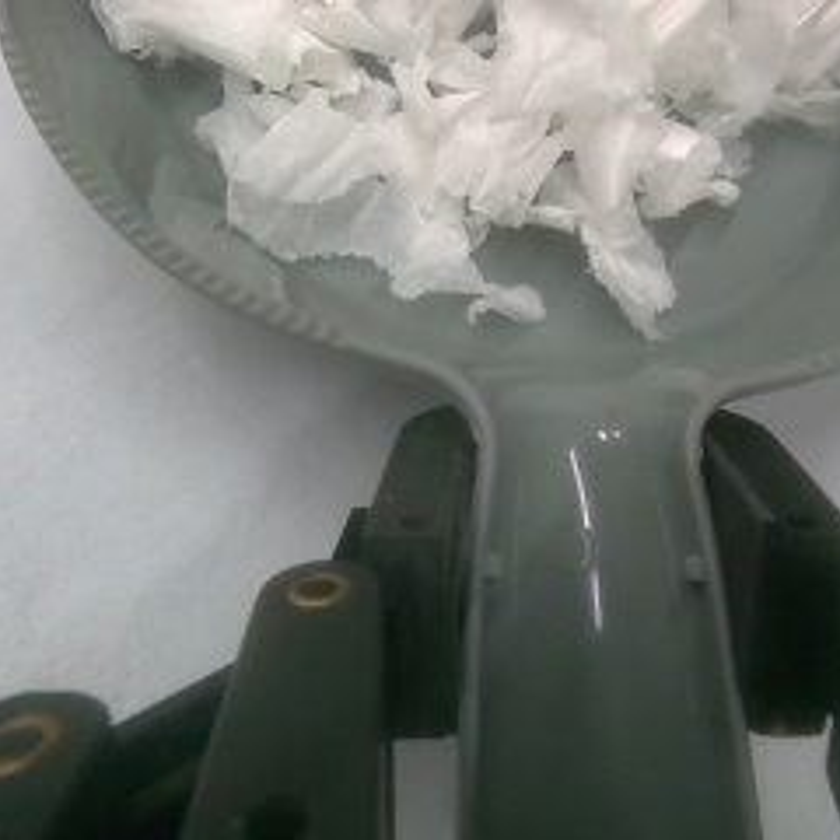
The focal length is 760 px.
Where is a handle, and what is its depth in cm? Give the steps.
Position in the image: (603, 729)
Opposite edges: (474, 612), (722, 612)
Apparent span = 722 - 474 = 248 px
Physical span ~ 2.5 cm
Distance from the camera = focal length * physical span / apparent span = 760 * 2.5 / 248 = 7.7 cm
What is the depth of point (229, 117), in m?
0.121
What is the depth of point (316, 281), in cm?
11.4
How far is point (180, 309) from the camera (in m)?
0.126
